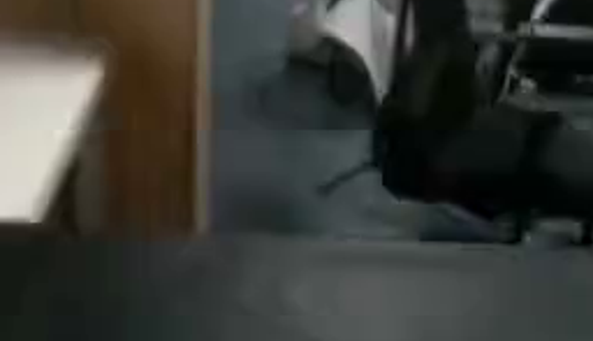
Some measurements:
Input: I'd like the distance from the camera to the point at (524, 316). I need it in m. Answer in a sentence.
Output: The point at (524, 316) has a depth from the camera of 0.52 m.
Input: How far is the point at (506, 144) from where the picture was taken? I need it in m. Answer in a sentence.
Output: Measured from the camera, the point at (506, 144) is 1.58 m away.
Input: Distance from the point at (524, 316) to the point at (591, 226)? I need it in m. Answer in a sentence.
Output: The point at (591, 226) and the point at (524, 316) sit about 1.33 m from each other.
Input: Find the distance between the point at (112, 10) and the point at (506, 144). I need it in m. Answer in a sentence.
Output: Measured point to point, the point at (112, 10) and the point at (506, 144) are 0.84 m apart.
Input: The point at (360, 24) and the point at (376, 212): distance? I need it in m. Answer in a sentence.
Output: The distance from the point at (360, 24) to the point at (376, 212) is 1.26 m.
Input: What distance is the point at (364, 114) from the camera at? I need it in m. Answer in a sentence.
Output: The range from the camera to the point at (364, 114) is 3.53 m.
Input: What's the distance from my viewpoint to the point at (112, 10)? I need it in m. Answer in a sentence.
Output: The picture puts the point at (112, 10) at a depth of 1.18 m.
